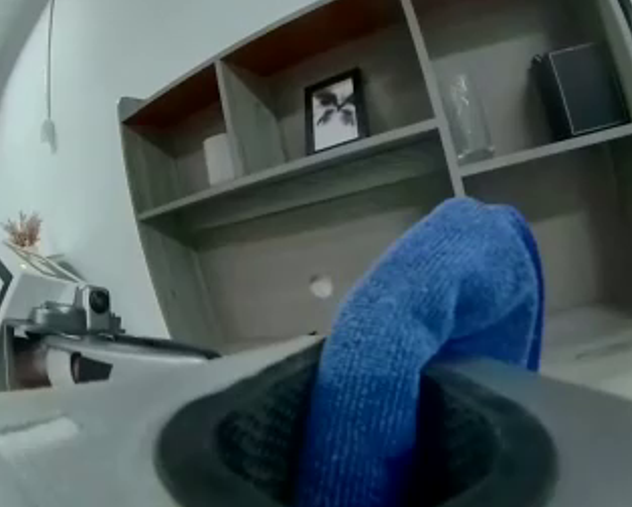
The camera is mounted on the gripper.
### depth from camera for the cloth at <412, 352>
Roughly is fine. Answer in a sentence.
I'd say 8 cm.

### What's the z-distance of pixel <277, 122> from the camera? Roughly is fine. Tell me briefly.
56 cm, roughly.

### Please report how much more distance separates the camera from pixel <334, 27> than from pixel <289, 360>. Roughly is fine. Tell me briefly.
Close to 30 cm.

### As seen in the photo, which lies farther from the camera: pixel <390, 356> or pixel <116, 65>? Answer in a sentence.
Pixel <116, 65> is the farther one.

